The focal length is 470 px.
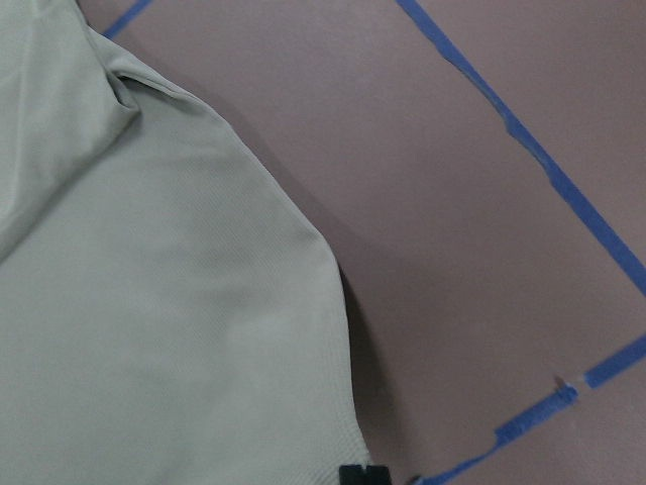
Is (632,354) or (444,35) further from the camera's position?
(444,35)

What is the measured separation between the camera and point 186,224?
329 mm

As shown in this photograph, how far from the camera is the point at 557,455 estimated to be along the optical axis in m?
0.262

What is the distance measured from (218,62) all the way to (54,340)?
241mm

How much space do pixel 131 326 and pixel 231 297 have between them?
0.079 m

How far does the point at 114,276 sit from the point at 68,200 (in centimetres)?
7.5

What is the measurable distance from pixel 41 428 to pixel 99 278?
0.119 metres

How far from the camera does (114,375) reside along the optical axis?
33.0 cm

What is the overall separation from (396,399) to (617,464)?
0.405 feet

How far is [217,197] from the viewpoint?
32.7 cm

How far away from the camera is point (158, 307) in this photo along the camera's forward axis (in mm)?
327

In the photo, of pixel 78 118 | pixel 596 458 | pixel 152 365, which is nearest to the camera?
pixel 596 458

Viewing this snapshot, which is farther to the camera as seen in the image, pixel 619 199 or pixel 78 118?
pixel 78 118

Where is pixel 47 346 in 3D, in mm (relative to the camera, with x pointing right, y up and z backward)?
(-207, -79, -349)

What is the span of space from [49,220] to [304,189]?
0.672 feet

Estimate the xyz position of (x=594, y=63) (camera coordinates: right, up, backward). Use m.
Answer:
(0.160, 0.106, -0.276)

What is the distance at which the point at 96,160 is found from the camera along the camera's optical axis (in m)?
0.359

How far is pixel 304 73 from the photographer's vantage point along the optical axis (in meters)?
0.327

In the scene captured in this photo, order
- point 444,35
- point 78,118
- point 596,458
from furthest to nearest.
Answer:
point 78,118, point 444,35, point 596,458

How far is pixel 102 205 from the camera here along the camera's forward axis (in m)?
0.351

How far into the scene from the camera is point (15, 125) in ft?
1.240

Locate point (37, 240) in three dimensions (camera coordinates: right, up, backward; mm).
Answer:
(-223, 0, -363)

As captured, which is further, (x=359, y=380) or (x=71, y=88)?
(x=71, y=88)
